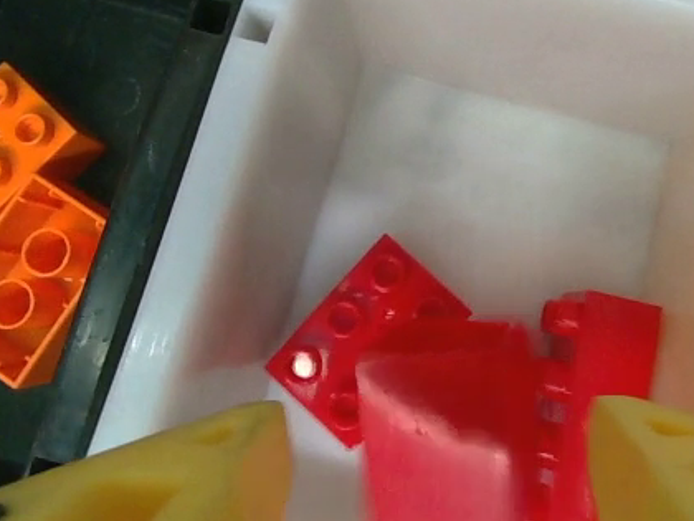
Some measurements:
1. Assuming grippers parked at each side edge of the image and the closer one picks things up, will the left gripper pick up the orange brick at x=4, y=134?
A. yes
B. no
A
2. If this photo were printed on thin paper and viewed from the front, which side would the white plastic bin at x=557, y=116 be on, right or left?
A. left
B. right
B
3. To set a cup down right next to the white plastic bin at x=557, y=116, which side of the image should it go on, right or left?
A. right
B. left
A
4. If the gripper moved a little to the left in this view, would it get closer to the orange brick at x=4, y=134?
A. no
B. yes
B
